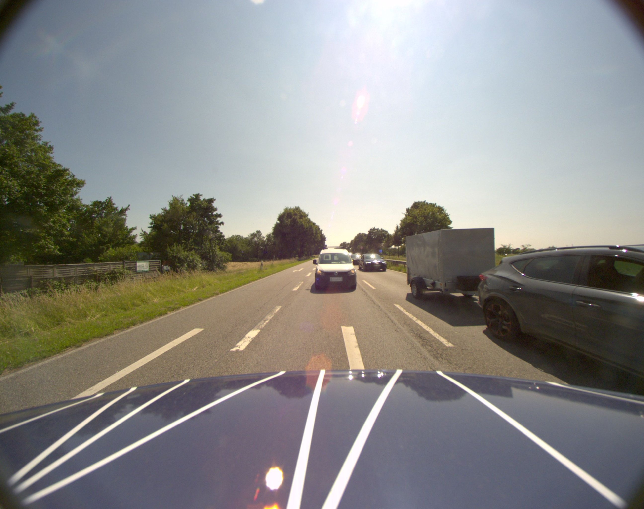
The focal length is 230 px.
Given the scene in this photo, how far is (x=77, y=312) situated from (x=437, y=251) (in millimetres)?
10295

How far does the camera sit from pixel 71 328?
5.83 metres

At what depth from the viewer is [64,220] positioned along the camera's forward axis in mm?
10599

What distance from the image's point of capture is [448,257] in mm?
6381

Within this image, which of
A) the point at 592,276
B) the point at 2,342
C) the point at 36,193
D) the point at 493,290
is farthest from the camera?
the point at 36,193

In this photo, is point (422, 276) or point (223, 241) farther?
point (223, 241)

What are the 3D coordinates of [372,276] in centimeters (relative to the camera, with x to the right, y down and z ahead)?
(327, 133, 1511)

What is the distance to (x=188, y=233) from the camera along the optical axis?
28457 millimetres

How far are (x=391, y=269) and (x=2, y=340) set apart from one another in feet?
62.9

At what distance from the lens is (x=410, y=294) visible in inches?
296

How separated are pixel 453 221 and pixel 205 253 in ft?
155

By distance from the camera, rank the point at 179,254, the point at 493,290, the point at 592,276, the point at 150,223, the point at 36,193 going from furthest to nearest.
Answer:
the point at 150,223
the point at 179,254
the point at 36,193
the point at 493,290
the point at 592,276

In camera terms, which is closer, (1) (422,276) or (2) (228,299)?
(1) (422,276)

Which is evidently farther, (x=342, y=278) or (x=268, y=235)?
(x=268, y=235)

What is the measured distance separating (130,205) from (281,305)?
40420 mm

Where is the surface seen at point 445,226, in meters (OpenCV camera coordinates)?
(22.62, -5.72, 41.98)

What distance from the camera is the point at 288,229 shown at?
54.1m

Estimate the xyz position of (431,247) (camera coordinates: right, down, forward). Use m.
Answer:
(3.07, -0.28, 6.39)

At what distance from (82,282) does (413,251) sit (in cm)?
1824

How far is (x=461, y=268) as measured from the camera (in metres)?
6.36

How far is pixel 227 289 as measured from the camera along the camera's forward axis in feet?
35.7

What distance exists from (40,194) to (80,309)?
305 inches

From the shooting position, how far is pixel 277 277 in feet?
52.8
